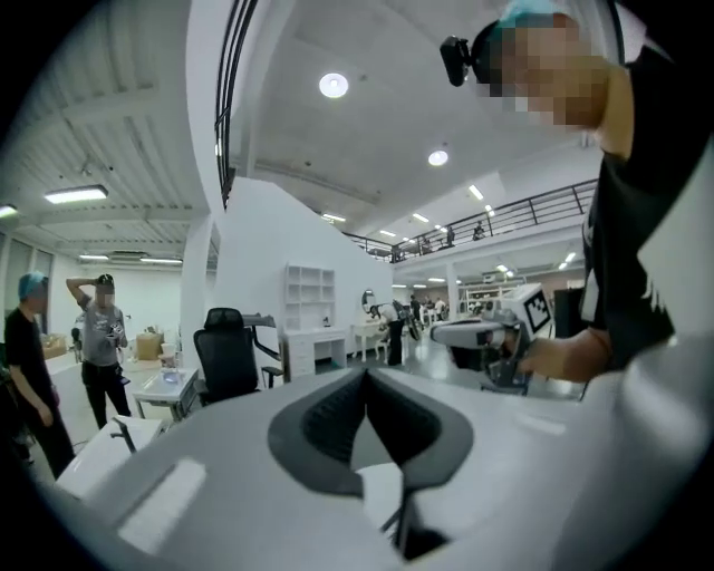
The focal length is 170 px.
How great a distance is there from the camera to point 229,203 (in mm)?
2487

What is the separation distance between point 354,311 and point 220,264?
277.5cm

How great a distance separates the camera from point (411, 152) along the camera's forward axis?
14.333 feet

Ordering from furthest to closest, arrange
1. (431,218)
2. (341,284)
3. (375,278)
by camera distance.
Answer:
(431,218), (375,278), (341,284)

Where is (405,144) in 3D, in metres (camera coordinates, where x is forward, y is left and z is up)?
(4.105, -1.341, 4.159)

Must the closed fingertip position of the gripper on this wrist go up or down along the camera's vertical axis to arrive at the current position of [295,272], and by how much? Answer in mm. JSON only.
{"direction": "up", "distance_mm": 240}

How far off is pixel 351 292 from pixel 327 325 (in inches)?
36.90

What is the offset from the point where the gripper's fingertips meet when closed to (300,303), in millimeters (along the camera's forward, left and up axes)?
(2786, 1082, -324)

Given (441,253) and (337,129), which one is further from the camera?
(441,253)

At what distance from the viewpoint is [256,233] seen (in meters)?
2.726

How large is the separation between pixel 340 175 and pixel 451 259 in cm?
489.5

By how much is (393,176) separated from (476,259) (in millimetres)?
4105

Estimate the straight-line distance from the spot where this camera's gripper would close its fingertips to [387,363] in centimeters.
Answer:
344.8

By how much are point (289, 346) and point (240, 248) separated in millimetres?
1891

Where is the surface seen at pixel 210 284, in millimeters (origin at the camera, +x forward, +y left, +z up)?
(3818, 4247, -58)

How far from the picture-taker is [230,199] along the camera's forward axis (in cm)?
250.4

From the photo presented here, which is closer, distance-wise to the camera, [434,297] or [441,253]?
[441,253]

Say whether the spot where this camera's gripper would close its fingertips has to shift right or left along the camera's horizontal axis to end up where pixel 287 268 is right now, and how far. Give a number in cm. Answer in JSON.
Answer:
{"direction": "left", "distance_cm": 126.8}

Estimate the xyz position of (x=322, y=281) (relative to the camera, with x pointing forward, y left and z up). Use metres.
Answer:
(3.235, 0.738, 0.026)

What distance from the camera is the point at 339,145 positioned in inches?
167.97

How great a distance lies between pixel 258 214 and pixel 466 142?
19.145ft

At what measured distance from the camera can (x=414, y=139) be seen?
153.28 inches

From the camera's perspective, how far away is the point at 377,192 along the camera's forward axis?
21.426 ft

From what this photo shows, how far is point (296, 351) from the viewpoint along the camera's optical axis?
7.798 ft

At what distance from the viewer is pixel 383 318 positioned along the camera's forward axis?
9.965ft

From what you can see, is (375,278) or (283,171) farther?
(283,171)

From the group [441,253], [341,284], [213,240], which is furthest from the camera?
[441,253]
